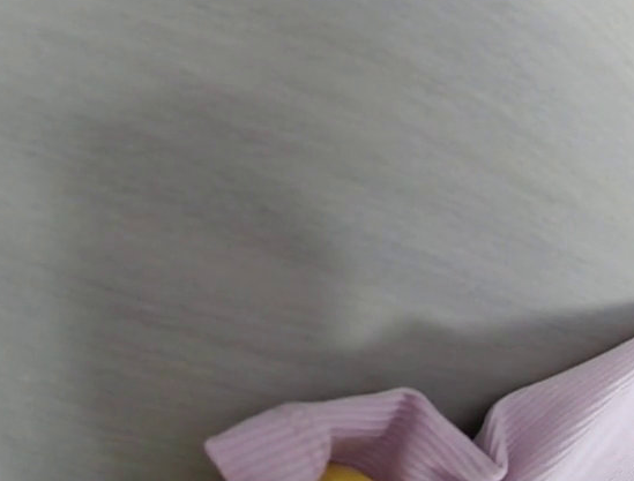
**Question:** Say how far pixel <499, 333> is from pixel <414, 276>. (in mm)
**Answer:** 26

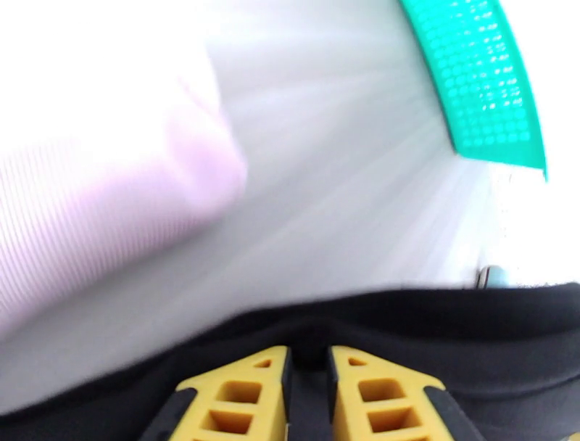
**Question:** Say how far pixel <106, 388> is from pixel <133, 362>. (in mm)
**Answer:** 14

